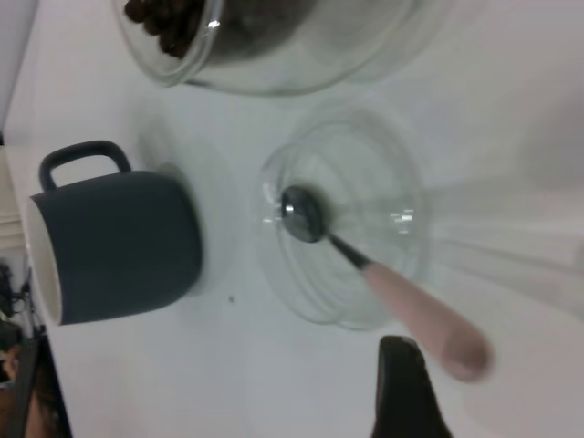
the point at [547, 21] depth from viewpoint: 150 mm
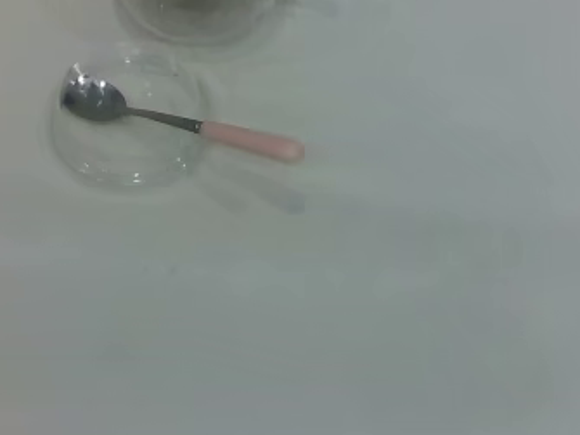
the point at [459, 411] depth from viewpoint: 483 mm
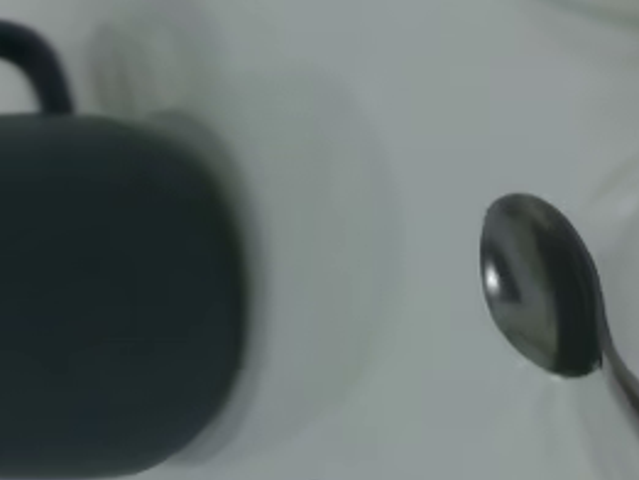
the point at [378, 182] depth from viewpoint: 324 mm
